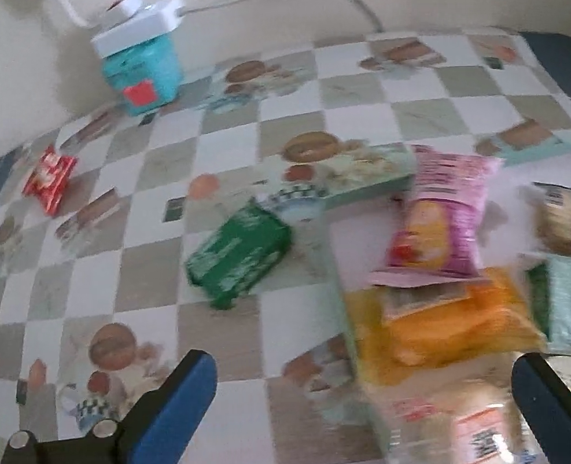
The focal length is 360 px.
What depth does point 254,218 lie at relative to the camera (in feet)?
0.847

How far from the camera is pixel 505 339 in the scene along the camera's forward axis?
0.165m

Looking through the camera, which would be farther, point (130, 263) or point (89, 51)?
point (89, 51)

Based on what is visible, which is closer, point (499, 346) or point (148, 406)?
point (148, 406)

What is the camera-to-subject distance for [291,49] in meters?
0.422

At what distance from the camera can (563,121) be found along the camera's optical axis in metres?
0.278

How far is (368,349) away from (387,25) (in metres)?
0.425

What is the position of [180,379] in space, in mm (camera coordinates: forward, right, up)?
(88, -30, -39)

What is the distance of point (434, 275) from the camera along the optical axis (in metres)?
0.177

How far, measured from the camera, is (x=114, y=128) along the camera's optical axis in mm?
427

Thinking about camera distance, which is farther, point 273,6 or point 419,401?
point 273,6

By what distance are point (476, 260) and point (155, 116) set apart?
399mm

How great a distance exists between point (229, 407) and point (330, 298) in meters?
0.102

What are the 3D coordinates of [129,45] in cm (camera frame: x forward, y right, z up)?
(35.1, -19.4, 21.6)

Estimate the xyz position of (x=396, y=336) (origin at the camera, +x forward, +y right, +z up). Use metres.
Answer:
(0.175, 0.057, -0.055)

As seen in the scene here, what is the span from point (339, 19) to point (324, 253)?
334 millimetres

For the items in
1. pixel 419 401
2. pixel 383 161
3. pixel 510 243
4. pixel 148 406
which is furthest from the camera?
pixel 383 161

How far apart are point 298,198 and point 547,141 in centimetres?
24.8

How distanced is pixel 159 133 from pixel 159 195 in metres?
0.101

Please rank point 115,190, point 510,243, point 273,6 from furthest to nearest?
point 273,6, point 115,190, point 510,243

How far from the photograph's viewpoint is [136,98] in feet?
1.324

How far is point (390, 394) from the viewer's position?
0.516 ft

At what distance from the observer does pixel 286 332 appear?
0.233 metres
